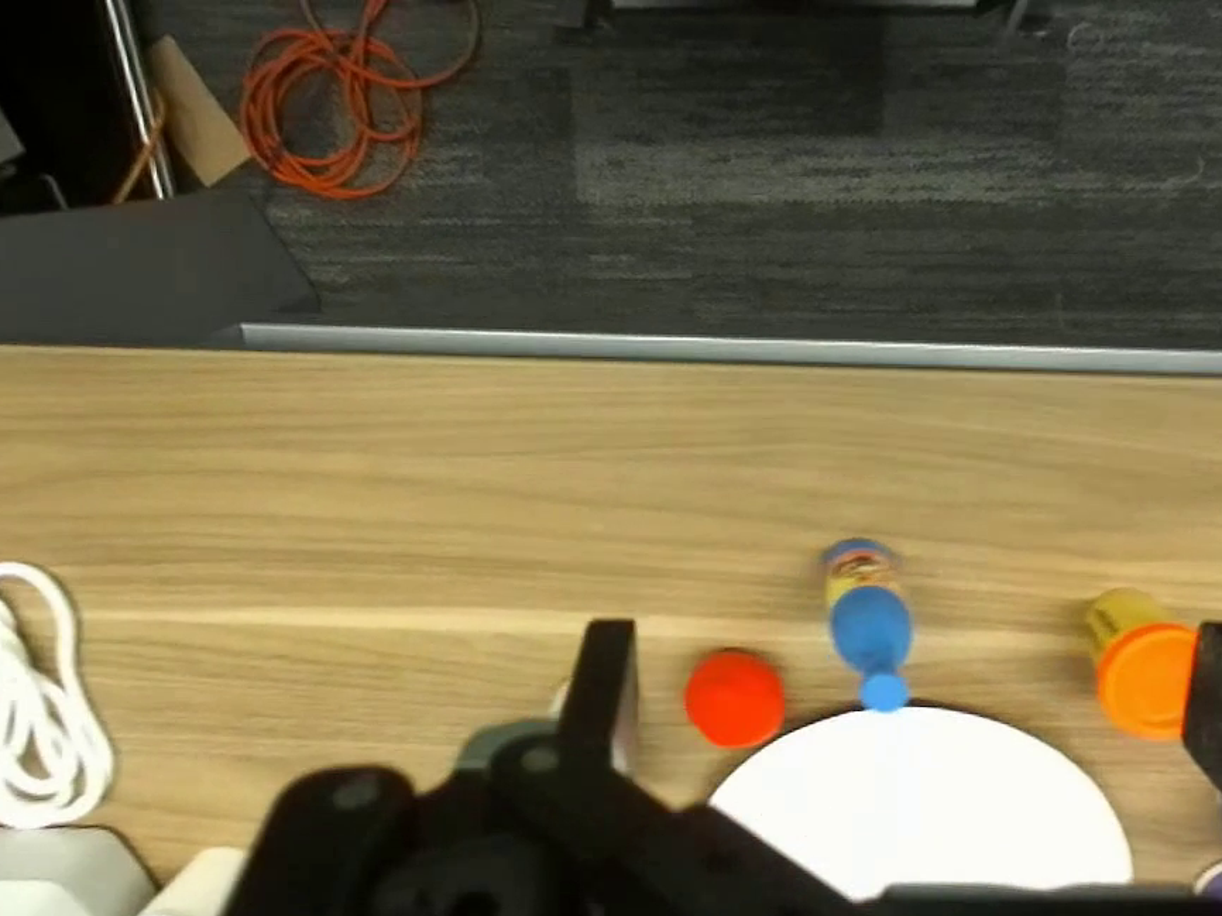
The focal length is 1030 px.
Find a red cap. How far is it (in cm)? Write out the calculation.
Pixel: (733, 686)
Opposite edges: (685, 698), (783, 698)
Size in the image = 783 - 685 = 98 px
Actual size: about 4.4 cm
Depth = focal length * actual size / size in the image = 1030 * 4.4 / 98 = 46.2 cm
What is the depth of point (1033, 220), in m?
1.328
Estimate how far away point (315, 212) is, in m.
1.371
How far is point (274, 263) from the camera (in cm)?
127.7
